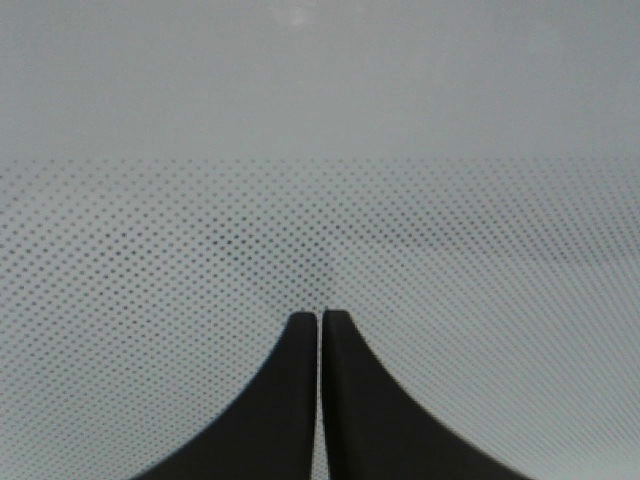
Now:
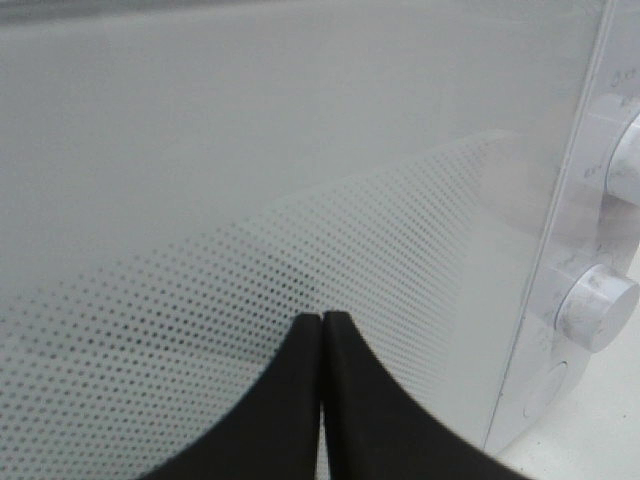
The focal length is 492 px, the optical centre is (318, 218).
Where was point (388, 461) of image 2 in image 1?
on the gripper
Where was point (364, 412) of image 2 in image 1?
on the gripper
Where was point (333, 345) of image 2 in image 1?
on the gripper
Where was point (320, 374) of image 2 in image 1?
on the gripper
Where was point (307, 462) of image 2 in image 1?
on the gripper
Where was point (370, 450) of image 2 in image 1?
on the gripper
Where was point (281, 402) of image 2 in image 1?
on the gripper
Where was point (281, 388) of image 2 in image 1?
on the gripper
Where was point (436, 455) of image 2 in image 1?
on the gripper
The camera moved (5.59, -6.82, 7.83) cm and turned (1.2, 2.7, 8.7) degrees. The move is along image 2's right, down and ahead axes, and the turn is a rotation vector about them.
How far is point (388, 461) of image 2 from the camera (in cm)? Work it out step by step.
Match in image 1: it moves with the camera, so can't triangulate
Depth ≈ 6.2 cm
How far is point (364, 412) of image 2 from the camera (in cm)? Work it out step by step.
Match in image 1: it moves with the camera, so can't triangulate
Depth ≈ 7.5 cm
